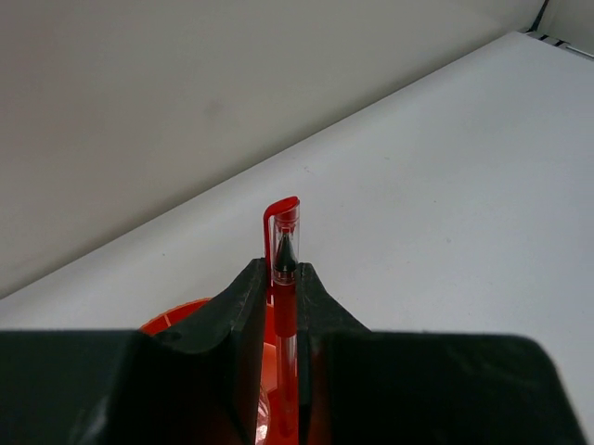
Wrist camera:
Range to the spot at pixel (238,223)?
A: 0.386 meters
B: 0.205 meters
A
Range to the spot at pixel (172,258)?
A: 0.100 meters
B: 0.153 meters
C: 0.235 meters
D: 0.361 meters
D
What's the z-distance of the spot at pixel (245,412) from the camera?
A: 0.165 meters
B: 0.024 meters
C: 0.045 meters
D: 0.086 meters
D
